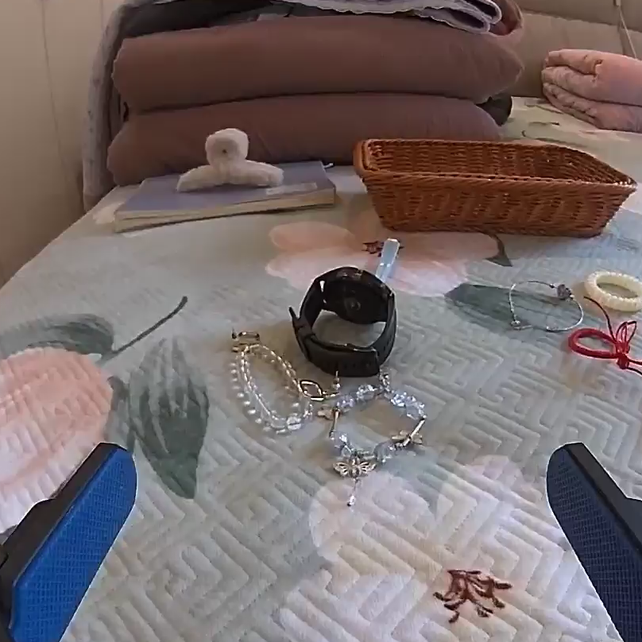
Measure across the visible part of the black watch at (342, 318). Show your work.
Real span ≈ 6.9 cm
Endpoints: (342, 267), (342, 376)
Apparent span = 376 - 267 = 109 px
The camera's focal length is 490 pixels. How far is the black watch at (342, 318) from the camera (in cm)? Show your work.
Depth = focal length * real span / apparent span = 490 * 6.9 / 109 = 31.0 cm
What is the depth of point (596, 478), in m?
0.085
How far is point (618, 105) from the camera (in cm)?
115.9
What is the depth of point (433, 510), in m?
0.198
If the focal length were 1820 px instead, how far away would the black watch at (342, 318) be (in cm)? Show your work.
Depth = focal length * real span / apparent span = 1820 * 6.9 / 109 = 115.2 cm
